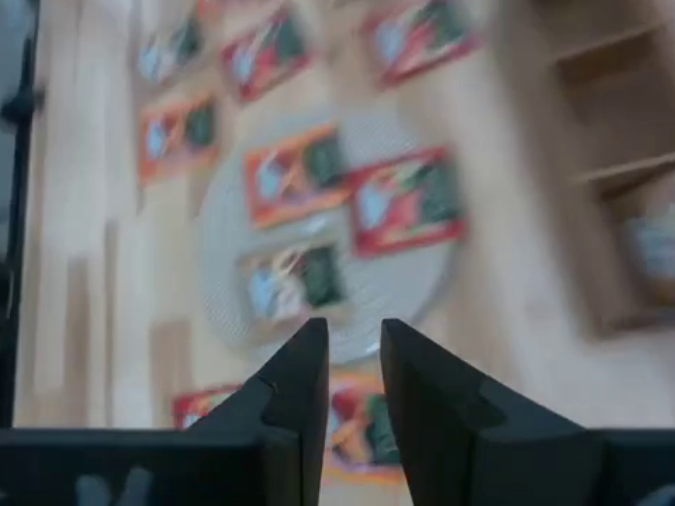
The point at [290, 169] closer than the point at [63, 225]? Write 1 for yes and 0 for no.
1

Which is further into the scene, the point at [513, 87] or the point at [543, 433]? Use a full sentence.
Ranking the point at [513, 87] and the point at [543, 433] by depth, the farther comes out as the point at [513, 87].

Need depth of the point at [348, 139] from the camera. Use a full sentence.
The point at [348, 139] appears at a camera distance of 341 millimetres.

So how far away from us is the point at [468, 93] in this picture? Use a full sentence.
The depth of the point at [468, 93] is 331 millimetres.

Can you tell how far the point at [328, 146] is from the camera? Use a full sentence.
Along the camera's viewing axis, the point at [328, 146] is 342 millimetres out.

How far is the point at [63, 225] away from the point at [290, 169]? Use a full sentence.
From the point at [63, 225] to the point at [290, 169] it is 231 millimetres.

